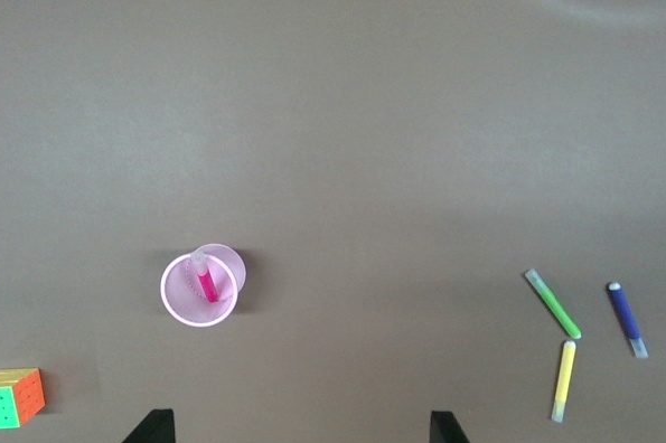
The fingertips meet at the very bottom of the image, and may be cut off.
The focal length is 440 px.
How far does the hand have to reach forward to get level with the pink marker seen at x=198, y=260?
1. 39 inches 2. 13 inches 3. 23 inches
2
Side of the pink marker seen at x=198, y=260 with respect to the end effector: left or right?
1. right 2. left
2
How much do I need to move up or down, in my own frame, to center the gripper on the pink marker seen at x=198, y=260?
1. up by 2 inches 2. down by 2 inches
1
